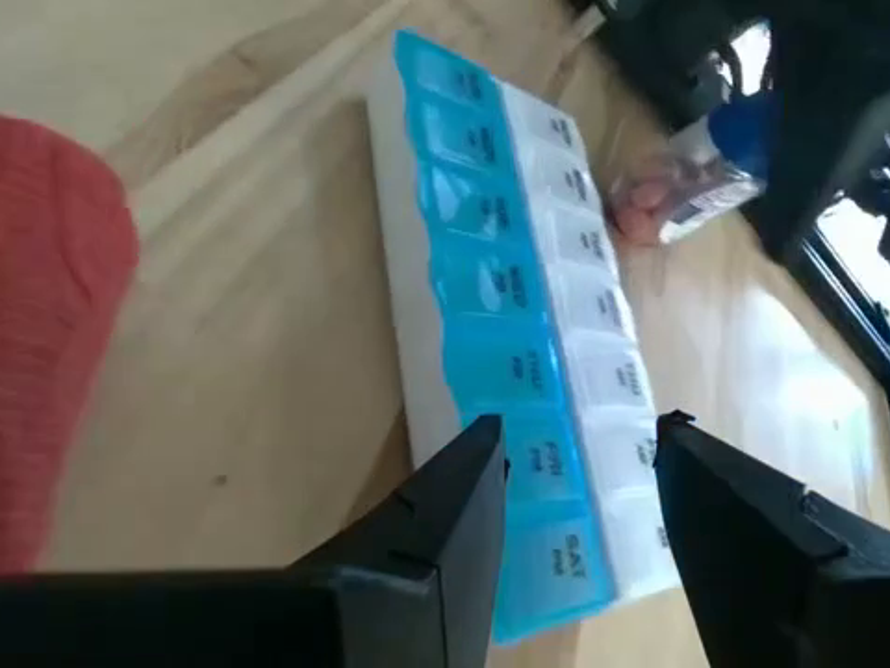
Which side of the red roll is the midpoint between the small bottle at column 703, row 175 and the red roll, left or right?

Right

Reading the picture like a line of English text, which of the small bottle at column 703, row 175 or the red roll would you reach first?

The red roll

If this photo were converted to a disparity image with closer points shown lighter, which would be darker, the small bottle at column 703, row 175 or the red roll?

The small bottle

